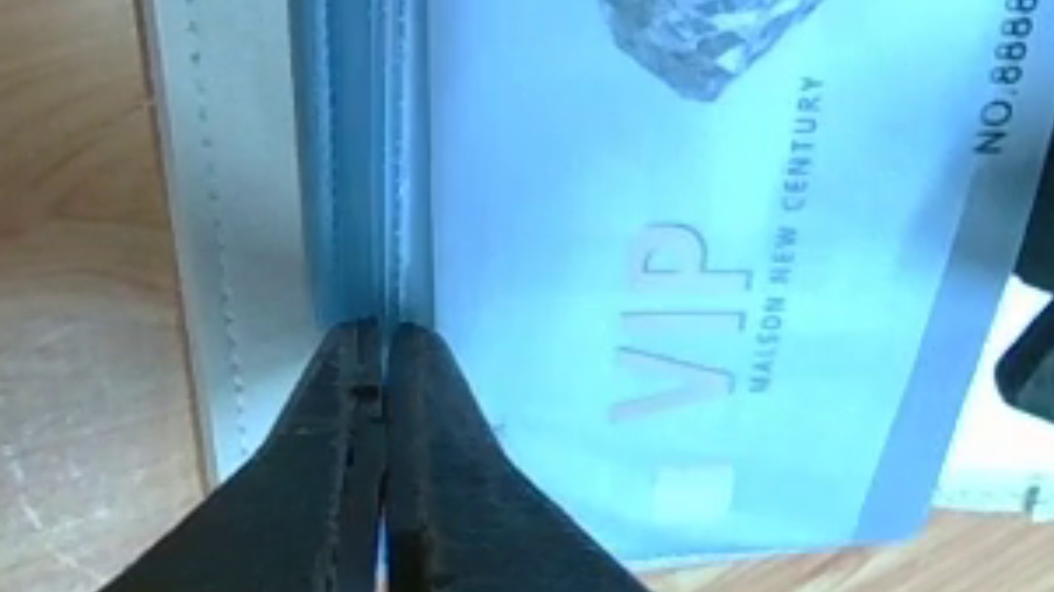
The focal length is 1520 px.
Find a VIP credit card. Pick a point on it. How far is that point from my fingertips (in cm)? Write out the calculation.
Where the fingertips would meet: pixel (381, 354), depth: about 14.9 cm
VIP credit card: pixel (744, 40), depth: about 12.9 cm
Forward = object depth - fingertip depth = 12.9 - 14.9 = -2.0 cm
Right of the fingertips: about 3.1 cm
Down from the fingertips: about -2.9 cm
Total distance = sqrt(forward^2 + right^2 + down^2) = sqrt((-2.0)^2 + 3.1^2 + (-2.9)^2) = 4.7 cm
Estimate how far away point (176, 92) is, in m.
0.13
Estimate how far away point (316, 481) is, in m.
0.10
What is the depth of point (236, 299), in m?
0.15
